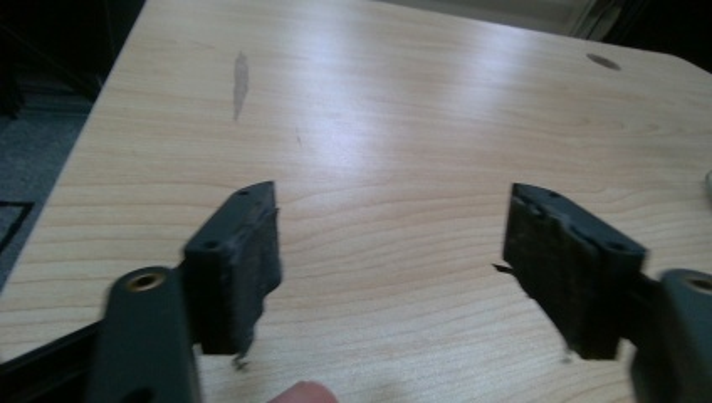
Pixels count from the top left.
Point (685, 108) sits 48.2cm from the camera.
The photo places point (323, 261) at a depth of 15.3cm.
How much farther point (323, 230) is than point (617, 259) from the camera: 9.9cm.
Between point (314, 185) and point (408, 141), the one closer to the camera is point (314, 185).
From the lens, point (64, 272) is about 12.0cm away.
